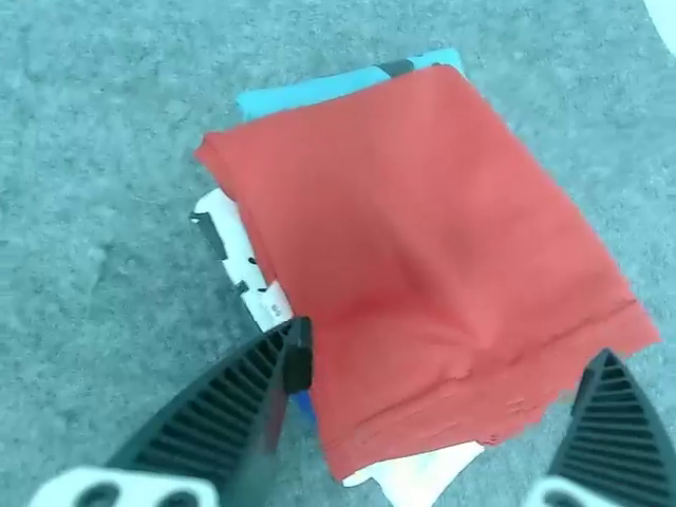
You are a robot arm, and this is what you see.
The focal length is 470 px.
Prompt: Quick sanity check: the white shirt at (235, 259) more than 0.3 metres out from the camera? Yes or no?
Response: No.

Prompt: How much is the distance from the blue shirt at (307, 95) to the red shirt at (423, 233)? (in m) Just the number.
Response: 0.113

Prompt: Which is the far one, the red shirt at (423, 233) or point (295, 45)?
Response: point (295, 45)

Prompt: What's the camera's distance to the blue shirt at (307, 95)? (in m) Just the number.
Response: 0.267

